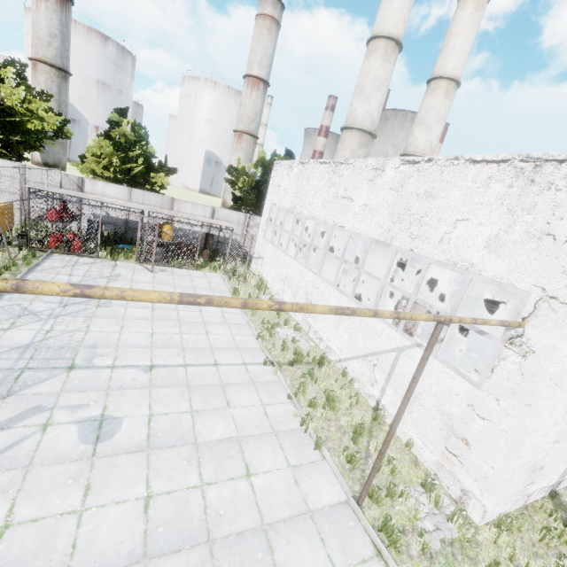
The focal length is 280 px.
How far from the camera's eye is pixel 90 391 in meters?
7.21

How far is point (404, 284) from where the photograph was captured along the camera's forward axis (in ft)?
50.5

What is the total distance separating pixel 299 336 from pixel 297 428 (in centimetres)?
520

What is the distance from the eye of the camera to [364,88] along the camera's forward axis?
21.5 metres

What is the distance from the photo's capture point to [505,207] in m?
6.56

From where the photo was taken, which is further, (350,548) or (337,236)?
(337,236)

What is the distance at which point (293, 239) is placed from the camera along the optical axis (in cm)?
2238

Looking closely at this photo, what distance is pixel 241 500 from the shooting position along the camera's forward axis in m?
5.61

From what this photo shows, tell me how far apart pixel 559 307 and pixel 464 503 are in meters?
4.97

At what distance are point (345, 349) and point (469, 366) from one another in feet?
26.7

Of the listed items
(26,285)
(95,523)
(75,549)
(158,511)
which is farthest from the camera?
(158,511)

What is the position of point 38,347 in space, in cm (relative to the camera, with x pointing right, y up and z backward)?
(-708, -186, -820)

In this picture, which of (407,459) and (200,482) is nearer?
(200,482)

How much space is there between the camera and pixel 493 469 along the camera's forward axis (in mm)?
6238

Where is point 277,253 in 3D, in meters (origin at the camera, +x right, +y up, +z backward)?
(-0.36, 1.85, -17.69)

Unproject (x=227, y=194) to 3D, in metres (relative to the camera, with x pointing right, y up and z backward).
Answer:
(-13.23, 20.94, -66.69)

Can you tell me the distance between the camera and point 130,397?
24.1 feet

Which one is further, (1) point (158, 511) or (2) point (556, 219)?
(2) point (556, 219)

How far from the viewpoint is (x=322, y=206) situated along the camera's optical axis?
13578 mm

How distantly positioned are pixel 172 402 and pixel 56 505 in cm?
293

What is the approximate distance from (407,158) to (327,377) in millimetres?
8058

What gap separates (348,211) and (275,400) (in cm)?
786

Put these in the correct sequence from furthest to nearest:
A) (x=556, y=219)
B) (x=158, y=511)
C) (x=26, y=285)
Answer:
1. (x=556, y=219)
2. (x=158, y=511)
3. (x=26, y=285)
